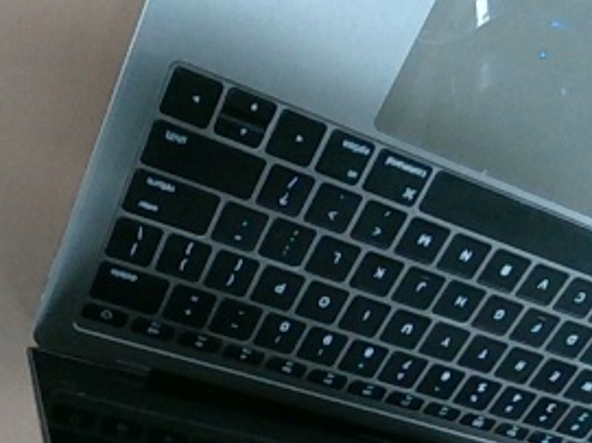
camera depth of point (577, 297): 347 millimeters
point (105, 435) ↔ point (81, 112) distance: 106 millimeters
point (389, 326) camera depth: 335 millimeters
